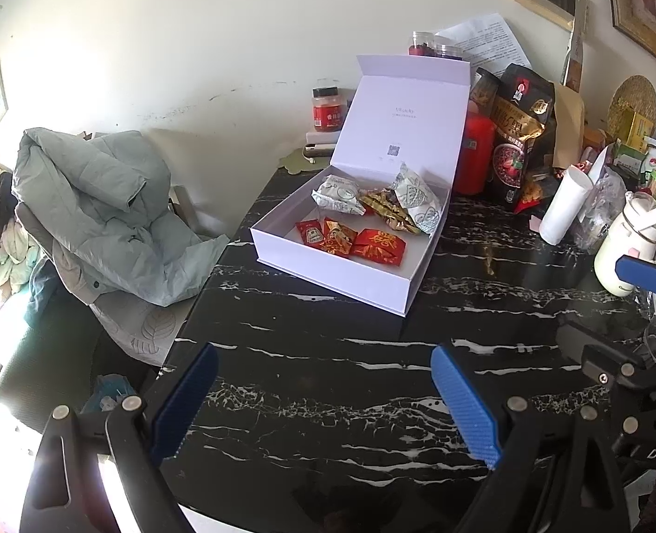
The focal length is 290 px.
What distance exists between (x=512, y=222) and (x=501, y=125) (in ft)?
0.65

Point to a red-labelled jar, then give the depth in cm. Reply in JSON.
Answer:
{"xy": [327, 109], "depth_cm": 59.3}

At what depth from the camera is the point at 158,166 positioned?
749 millimetres

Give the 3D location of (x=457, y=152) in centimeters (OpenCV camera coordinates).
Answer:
(21.4, -18.8, 40.9)

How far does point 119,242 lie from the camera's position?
1.936ft

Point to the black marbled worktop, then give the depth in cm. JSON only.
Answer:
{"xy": [335, 382], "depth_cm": 27.1}

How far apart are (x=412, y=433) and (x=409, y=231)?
0.926 ft

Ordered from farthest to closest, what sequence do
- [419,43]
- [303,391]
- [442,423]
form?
[419,43]
[303,391]
[442,423]

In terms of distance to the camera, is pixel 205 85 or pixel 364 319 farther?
pixel 205 85

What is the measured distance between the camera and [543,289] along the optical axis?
323 mm

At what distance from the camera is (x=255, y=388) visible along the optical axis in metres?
0.27

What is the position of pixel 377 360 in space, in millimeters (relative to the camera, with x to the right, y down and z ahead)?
(52, 99, 285)

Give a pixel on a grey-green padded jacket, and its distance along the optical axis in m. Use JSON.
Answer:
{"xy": [103, 215], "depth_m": 0.599}

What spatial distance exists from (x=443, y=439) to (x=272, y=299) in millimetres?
258

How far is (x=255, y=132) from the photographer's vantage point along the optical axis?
2.353 feet

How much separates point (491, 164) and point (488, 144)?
0.06 meters

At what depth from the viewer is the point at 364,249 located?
0.39 m

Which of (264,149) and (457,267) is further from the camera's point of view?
(264,149)

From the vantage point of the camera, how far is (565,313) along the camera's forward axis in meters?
0.29

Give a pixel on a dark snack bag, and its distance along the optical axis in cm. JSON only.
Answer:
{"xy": [521, 136], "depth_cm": 39.1}

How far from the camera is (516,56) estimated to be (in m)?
0.41
